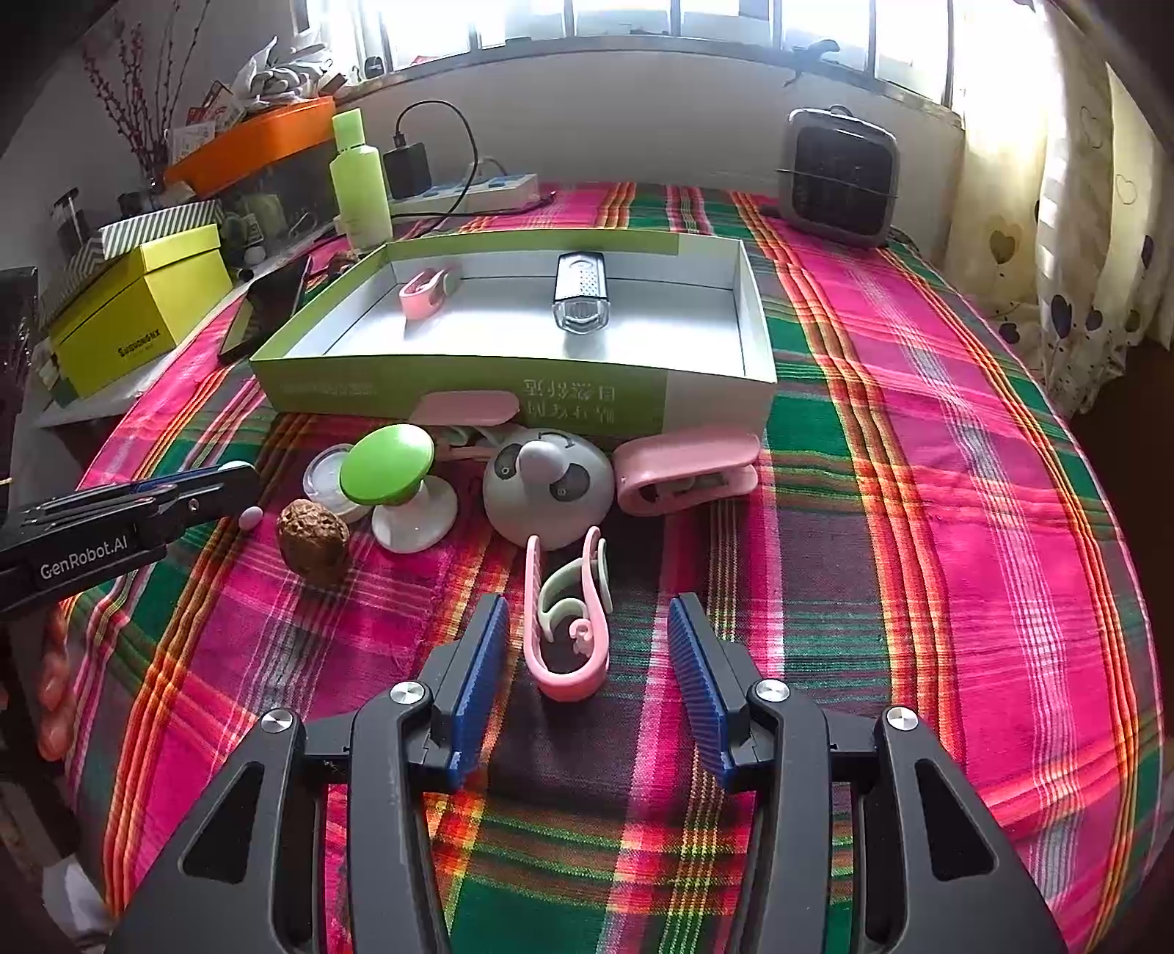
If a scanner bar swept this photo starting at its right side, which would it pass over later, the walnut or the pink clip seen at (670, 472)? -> the walnut
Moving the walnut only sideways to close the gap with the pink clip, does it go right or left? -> right
